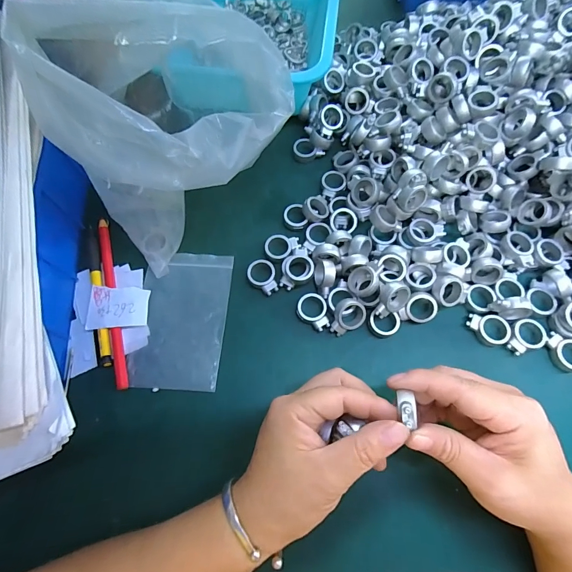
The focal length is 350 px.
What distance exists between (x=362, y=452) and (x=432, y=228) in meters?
0.214

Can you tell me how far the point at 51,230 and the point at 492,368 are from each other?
39.1 cm

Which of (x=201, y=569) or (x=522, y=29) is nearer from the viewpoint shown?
(x=201, y=569)

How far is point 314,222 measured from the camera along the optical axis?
335 millimetres

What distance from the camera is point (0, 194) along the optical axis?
0.700 ft

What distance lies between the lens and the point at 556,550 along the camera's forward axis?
20.6 cm

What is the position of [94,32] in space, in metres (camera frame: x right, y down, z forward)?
(-0.126, -0.167, 0.224)

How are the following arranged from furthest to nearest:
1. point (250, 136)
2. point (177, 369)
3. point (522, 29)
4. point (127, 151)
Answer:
point (522, 29) → point (177, 369) → point (250, 136) → point (127, 151)

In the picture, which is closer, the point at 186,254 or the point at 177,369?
the point at 177,369

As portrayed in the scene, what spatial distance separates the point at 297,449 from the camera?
0.204 metres

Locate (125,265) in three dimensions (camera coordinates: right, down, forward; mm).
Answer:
(-153, -20, 330)

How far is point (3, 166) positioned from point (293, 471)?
25.6 cm

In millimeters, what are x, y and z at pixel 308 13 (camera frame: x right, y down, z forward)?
(30, -362, 448)

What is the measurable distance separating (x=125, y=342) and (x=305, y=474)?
0.192m

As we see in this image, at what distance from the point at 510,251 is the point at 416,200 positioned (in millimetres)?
96

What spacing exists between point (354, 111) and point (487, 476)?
0.343 meters

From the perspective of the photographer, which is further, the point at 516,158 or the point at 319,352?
the point at 516,158

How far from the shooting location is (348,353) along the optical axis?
300 millimetres

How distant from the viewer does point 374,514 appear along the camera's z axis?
256mm

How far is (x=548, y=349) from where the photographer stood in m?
0.296

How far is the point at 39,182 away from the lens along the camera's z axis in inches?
10.70

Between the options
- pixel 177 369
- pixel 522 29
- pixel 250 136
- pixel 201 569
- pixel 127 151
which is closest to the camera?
pixel 201 569

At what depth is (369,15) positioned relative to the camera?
0.446 metres
